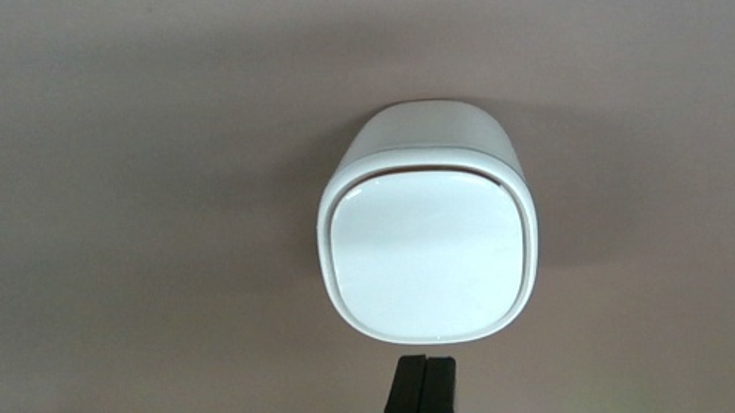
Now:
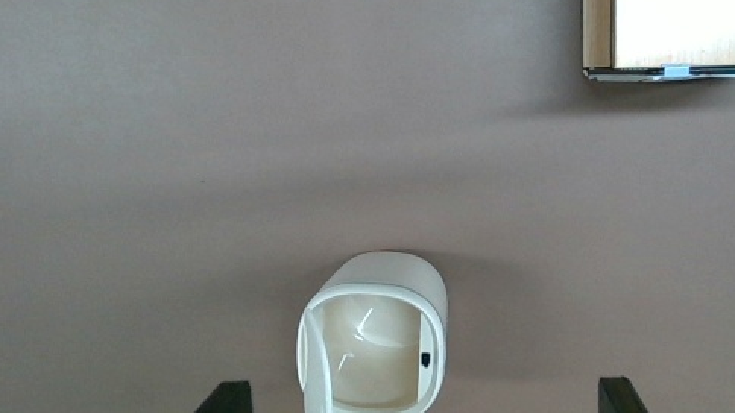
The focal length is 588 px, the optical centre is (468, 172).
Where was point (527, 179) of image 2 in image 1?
[637, 7]
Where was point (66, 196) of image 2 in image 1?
out of view
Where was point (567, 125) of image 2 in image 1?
out of view
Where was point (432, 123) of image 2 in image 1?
out of view
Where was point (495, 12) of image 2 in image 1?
out of view
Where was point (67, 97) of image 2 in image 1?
out of view
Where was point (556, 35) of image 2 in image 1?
out of view
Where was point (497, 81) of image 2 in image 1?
out of view
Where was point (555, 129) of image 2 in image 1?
out of view
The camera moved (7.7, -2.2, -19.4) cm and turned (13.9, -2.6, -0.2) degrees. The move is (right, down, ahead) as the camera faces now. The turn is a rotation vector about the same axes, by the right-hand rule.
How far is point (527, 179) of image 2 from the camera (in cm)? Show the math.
In image 1: (637, 7)
Lens distortion: small
With the camera's turn undone = (637, 7) rotated by (-13.9, 2.6, 0.2) degrees = (660, 153)
Disparity in x = 660 − 527 = 133 px
Pixels from centre = 660 − 468 = 192 px
Depth = (focal length × move right − pixels from centre × move ahead) ÷ disparity = (588 × 7.7 − 192 × (-19.4)) ÷ 133 = (4527.6 − (-3724.8)) ÷ 133 = 8252.4 ÷ 133 = 62.0 cm
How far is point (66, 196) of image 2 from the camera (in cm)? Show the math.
In image 1: out of view, so can't triangulate
Depth by eye ≈ 63.8 cm
